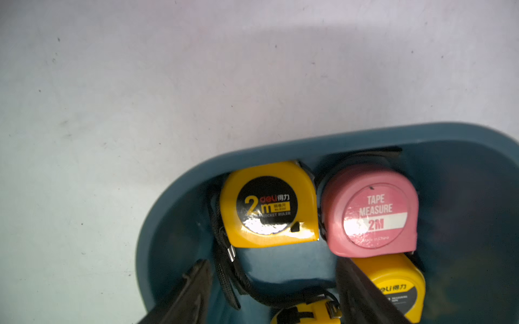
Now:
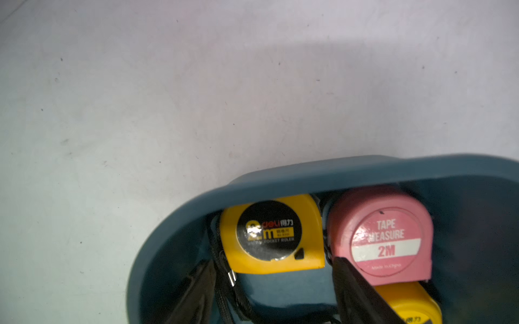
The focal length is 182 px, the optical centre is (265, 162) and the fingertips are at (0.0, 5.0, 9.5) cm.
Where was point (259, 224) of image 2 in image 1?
[257, 199]
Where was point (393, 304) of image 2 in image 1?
[382, 274]
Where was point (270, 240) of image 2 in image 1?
[268, 215]
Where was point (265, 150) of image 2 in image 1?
[262, 132]
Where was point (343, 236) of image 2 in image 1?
[336, 211]
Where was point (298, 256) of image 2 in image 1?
[294, 229]
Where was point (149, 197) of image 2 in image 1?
[149, 179]
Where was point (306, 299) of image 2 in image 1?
[301, 274]
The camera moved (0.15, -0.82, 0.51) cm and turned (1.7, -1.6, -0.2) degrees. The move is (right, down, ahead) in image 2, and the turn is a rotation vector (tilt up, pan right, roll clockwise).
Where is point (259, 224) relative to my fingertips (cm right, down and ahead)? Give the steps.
Match in image 1: (257, 199)
Lens distortion: small
With the camera's turn undone = (257, 199) rotated by (-1.7, 1.6, 0.2) degrees = (262, 205)
Parallax in y = 205 - 224 = -19 px
Pixels from centre = 205 - 162 = 43 px
Depth = (focal length · move down - pixels from centre · move ahead) / parallax = (182 · (-0.82) - 43 · 0.51) / (-19) = (-149.24 - 21.93) / (-19) = -171.17 / (-19) = 9.0 cm
Right of the camera ≈ -0.3 cm
Down from the camera ≈ 2.9 cm
Offset = (right, down, depth) - fingertips = (-0.3, 2.9, 9.0) - (0.0, 5.0, 9.5) = (-0.3, -2.1, -0.5) cm
Between the fingers? no
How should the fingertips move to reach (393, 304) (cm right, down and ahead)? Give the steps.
Match in image 1: (382, 274)
Lens distortion: small, but non-square pixels can throw off triangulation
Estimated depth ≈ 10.9 cm
Right of the camera ≈ 7.7 cm
Down from the camera ≈ 8.0 cm
Offset = (right, down, depth) - fingertips = (7.7, 8.0, 10.9) - (0.0, 5.0, 9.5) = (7.7, 3.0, 1.4) cm
Between the fingers? no
